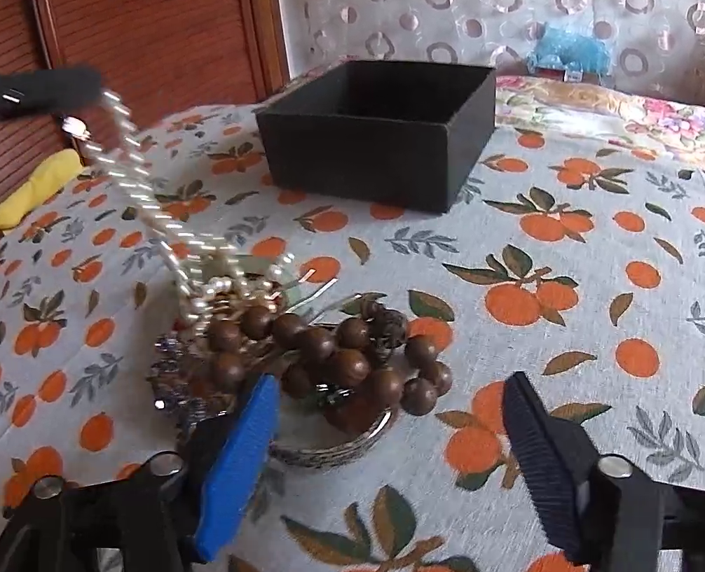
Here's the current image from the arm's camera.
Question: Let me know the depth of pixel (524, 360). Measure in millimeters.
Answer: About 166 mm

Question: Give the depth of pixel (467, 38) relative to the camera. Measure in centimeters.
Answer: About 178.4 cm

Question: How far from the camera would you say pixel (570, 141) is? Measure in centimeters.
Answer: About 29.1 cm

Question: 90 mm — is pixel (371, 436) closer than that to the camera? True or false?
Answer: False

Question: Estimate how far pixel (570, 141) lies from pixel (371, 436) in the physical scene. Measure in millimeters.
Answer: About 272 mm

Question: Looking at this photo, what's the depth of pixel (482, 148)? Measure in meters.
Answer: About 0.289 m

